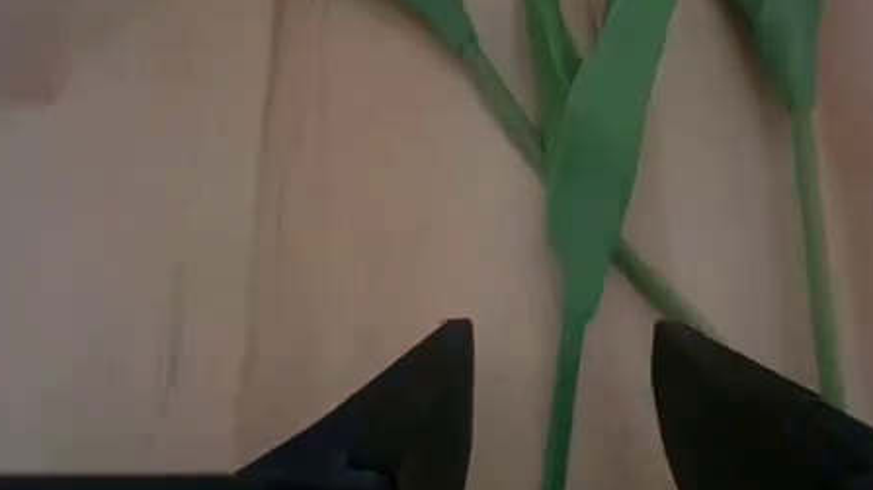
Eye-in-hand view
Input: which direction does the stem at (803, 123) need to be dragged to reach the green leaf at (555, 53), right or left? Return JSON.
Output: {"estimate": "left"}
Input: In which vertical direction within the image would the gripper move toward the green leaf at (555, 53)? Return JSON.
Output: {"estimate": "up"}
